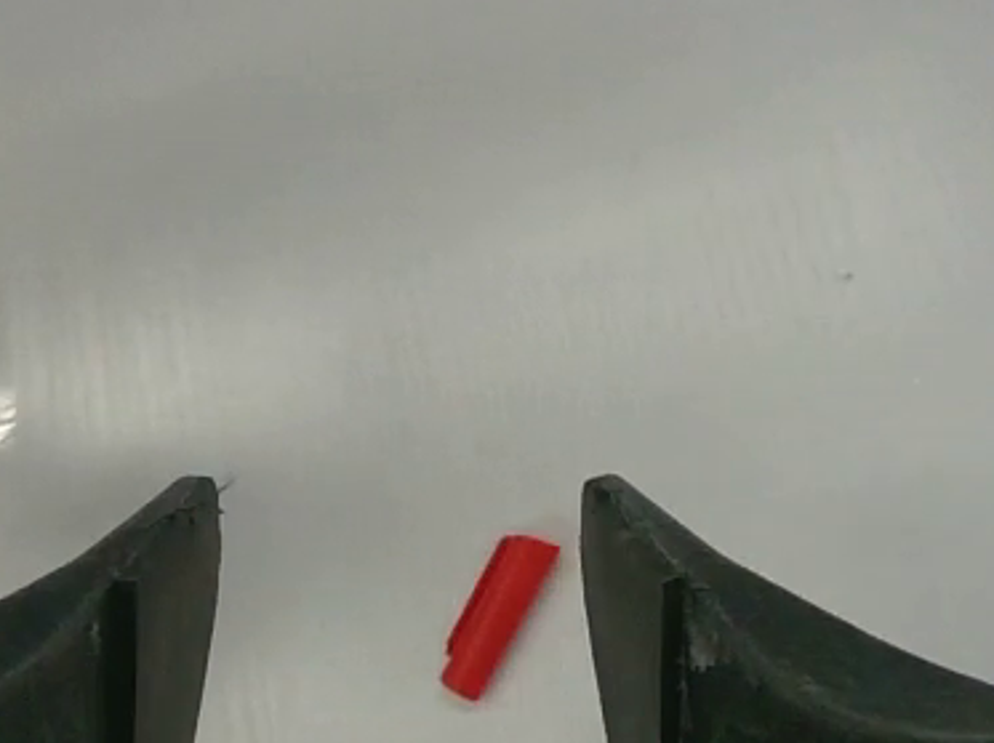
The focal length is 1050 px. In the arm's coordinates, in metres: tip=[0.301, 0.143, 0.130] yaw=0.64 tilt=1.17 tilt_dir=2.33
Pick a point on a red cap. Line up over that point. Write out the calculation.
Red cap: pixel (515, 573)
Spot straight below the gripper: (519, 568)
Offset right in the picture ≈ -0.001 m
Offset up in the picture ≈ -0.001 m
Picture right, in the arm's axes = (cos(yaw), sin(yaw)) = (cos(0.64), sin(0.64)) = (0.802, 0.597)
Picture up, in the arm's axes = (-sin(yaw), cos(yaw)) = (-0.597, 0.802)
Move = offset right × picture right + offset up × picture up = -0.001 × (0.802, 0.597) + (-0.001) × (-0.597, 0.802) = (0.000, -0.001) m
Target = tip + move = (0.301, 0.143) + (0.000, -0.001) = (0.301, 0.142) m
Distance to move = √(0.000² + (-0.001)²) = 0.001 m
Already lined up (within 0.02 m)? 0.001 < 0.02, so yes
